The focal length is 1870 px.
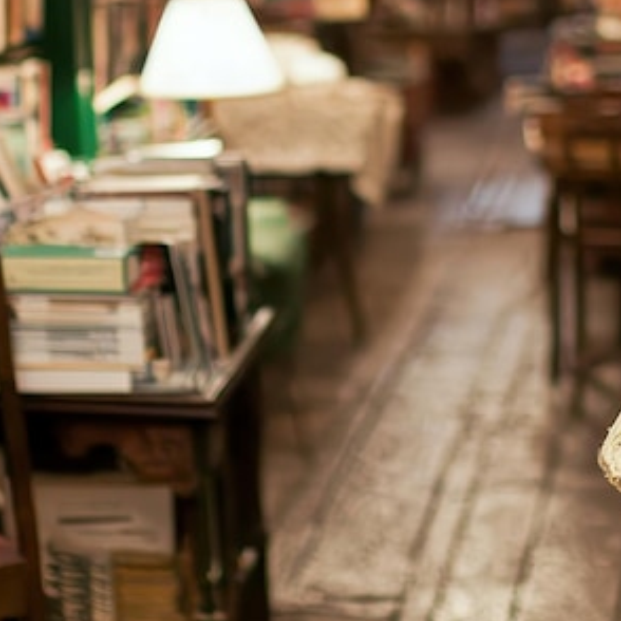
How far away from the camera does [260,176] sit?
6753mm

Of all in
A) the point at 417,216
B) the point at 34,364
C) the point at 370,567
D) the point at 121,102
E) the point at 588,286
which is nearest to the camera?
the point at 34,364

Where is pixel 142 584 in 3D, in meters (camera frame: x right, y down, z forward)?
(-0.32, 0.52, 3.62)

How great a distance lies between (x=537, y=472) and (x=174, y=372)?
2.10 metres

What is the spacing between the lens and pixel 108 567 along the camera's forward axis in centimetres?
364

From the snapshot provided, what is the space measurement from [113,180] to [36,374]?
1.74 ft

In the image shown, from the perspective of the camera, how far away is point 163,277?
3592 millimetres

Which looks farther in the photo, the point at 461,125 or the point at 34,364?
the point at 461,125

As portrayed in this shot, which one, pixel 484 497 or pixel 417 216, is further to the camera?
pixel 417 216

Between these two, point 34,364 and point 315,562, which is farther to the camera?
point 315,562

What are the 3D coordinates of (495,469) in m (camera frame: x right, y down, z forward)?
(0.54, 0.46, 5.47)

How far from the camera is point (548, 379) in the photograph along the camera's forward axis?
6.31m

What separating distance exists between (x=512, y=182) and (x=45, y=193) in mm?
5772

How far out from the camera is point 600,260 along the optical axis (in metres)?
6.78

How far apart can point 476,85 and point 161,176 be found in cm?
848

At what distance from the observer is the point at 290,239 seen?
6084 millimetres

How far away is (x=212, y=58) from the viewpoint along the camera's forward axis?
5.21 meters

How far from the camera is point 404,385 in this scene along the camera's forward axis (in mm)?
6283

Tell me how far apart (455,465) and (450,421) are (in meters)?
0.41

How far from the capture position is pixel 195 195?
11.9 feet

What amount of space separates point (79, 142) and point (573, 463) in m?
1.72

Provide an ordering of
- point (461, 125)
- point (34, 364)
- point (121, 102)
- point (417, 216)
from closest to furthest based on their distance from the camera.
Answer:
point (34, 364), point (121, 102), point (417, 216), point (461, 125)

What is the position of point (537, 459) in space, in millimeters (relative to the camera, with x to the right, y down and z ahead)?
(673, 440, 5553)
